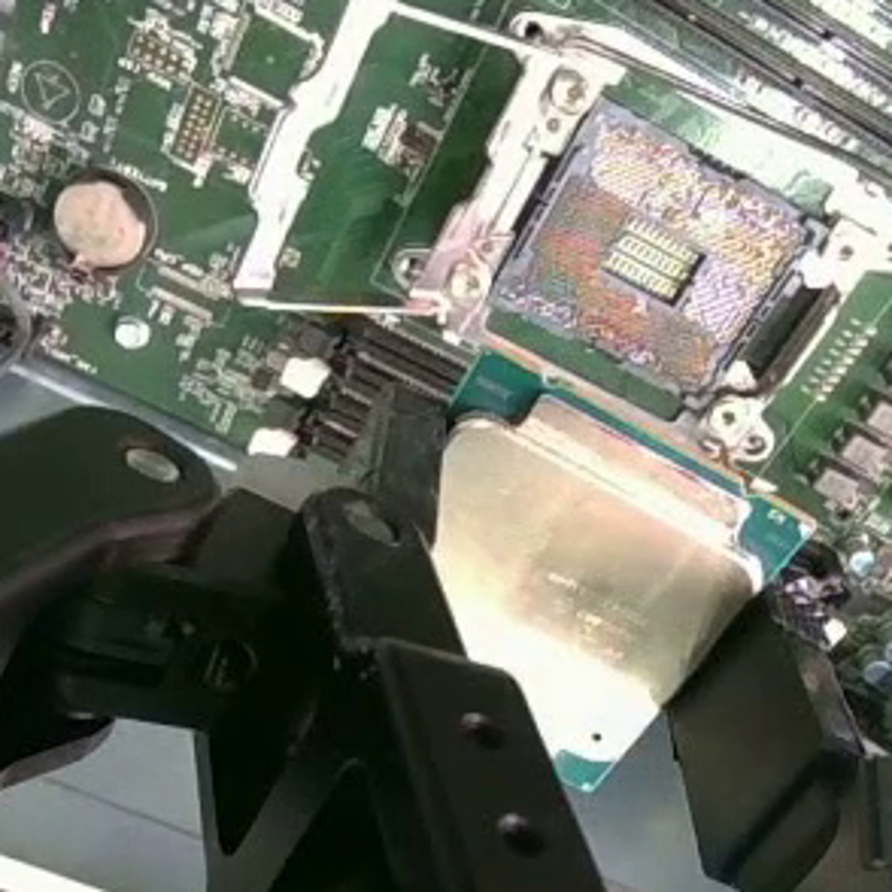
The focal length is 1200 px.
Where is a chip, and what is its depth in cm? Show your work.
Position in the image: (656, 253)
Edges: (547, 201), (759, 318)
Apparent span = sqrt((759 - 547)**2 + (318 - 201)**2) = 242 px
Actual span ~ 5.6 cm
Depth = focal length * actual span / apparent span = 1200 * 5.6 / 242 = 27.8 cm
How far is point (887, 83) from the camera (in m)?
0.247
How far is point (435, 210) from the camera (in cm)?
26.7
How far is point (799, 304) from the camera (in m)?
0.276
